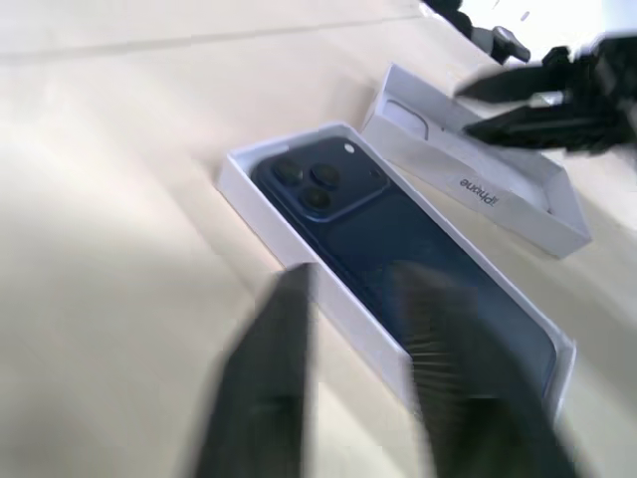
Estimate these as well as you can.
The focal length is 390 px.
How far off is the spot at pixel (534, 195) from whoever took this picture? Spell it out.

thirty-three centimetres

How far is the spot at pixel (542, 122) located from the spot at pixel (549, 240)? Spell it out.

nine centimetres

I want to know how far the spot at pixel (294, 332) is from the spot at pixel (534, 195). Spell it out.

thirty-three centimetres

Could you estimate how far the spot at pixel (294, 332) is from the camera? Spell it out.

seven centimetres

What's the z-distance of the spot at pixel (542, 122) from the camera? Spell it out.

twenty-three centimetres

